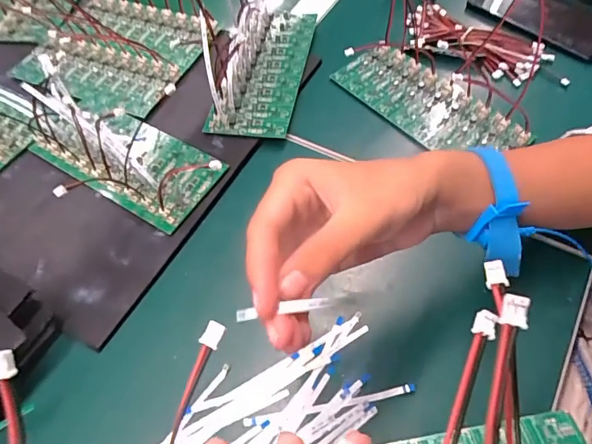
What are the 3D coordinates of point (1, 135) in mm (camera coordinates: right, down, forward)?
(-302, -89, 475)

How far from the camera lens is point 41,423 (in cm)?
33.1

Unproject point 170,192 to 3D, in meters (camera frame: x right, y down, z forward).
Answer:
(-0.111, -0.027, 0.412)

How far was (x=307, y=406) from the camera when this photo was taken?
1.074 ft

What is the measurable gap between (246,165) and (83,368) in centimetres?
21.5

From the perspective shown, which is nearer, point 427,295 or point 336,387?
point 336,387

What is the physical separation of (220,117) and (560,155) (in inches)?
11.46

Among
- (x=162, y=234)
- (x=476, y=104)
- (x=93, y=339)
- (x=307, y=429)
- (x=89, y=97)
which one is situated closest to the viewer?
(x=307, y=429)

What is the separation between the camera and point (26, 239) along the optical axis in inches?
16.37

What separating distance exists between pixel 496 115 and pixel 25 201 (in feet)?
1.479

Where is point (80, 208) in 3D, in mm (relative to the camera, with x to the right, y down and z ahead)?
(-197, -13, 423)

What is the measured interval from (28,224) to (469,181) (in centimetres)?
37.8

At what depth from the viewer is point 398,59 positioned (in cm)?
48.5

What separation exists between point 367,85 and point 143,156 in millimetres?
236

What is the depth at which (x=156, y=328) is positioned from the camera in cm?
36.2

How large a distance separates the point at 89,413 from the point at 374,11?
1.639 ft

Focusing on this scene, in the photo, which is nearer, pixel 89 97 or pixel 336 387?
pixel 336 387

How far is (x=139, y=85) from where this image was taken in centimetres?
49.7

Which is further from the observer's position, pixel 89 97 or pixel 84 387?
pixel 89 97

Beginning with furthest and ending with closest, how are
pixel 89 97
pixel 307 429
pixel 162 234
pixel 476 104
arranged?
pixel 89 97 > pixel 476 104 > pixel 162 234 > pixel 307 429

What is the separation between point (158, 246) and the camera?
0.393 meters

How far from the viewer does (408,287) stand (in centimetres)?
36.7

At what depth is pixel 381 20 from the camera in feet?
1.796
